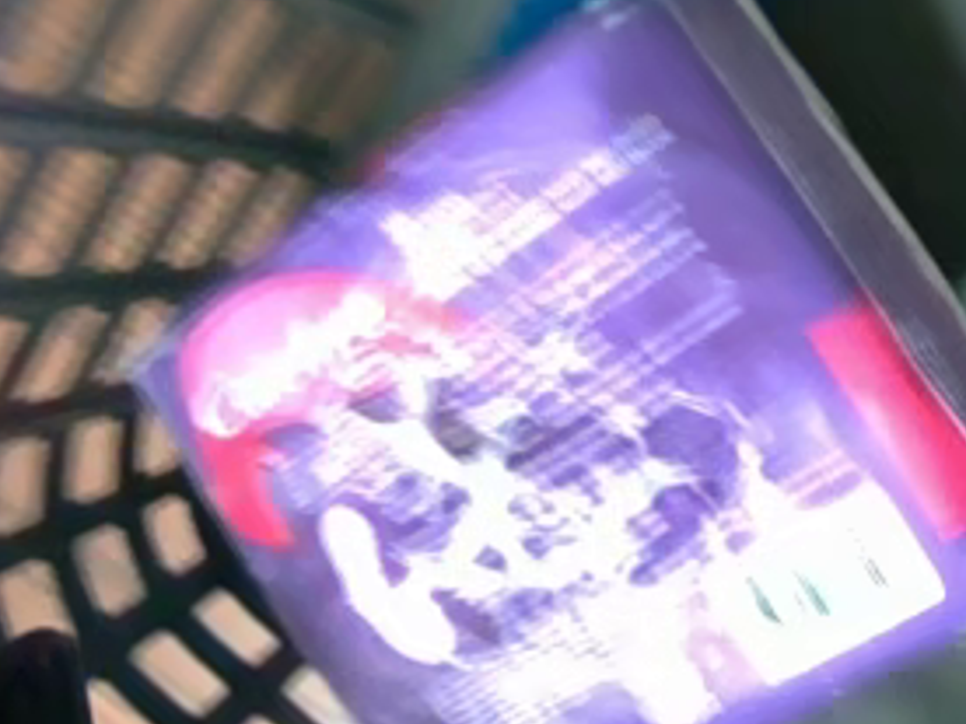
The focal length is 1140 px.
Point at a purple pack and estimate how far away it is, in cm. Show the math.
Location: (617, 456)
Edges: (292, 639), (916, 244)
Apparent size = √((916 - 292)² + (639 - 244)²) = 739 px
Actual size ≈ 13.2 cm
Distance from the camera = focal length × actual size / apparent size = 1140 × 13.2 / 739 = 20.4 cm
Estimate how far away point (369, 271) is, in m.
0.20
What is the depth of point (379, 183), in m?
0.20
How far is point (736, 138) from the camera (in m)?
0.18
